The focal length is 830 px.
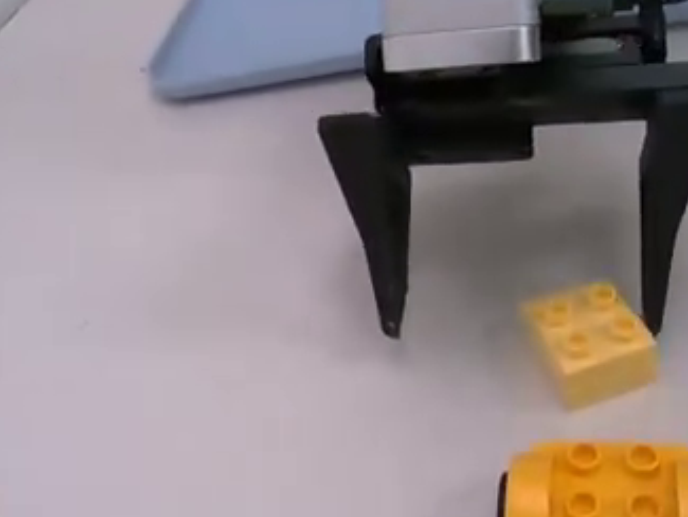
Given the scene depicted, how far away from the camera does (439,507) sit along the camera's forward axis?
0.255 meters

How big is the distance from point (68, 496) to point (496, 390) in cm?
15.3

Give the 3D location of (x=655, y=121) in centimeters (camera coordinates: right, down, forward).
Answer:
(9.7, -4.2, 25.0)

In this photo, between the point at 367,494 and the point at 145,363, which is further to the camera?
the point at 145,363

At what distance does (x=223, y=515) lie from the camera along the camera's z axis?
0.895 ft

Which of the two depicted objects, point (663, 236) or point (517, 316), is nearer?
point (663, 236)

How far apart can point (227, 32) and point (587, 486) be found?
426mm

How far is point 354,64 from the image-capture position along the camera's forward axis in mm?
478

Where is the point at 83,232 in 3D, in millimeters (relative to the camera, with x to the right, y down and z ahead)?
(-130, -13, 424)

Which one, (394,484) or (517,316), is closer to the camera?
(394,484)

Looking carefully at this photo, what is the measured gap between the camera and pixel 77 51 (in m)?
0.611

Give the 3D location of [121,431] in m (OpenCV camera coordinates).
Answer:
(-0.082, 0.064, 0.312)

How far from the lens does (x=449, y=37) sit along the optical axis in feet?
0.706

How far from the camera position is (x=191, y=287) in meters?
0.369

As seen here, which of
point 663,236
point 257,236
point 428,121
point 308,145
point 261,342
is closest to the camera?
point 663,236

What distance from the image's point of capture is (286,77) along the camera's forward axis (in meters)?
0.488

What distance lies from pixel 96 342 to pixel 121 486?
0.082 m

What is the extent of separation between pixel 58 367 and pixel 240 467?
0.107 m

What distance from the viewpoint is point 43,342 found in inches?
14.31

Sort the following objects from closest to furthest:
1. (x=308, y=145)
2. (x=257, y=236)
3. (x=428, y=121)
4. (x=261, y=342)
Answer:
(x=428, y=121), (x=261, y=342), (x=257, y=236), (x=308, y=145)

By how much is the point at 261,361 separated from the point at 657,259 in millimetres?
152

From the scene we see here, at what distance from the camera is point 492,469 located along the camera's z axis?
0.261 metres

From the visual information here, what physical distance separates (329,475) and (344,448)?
0.011 meters
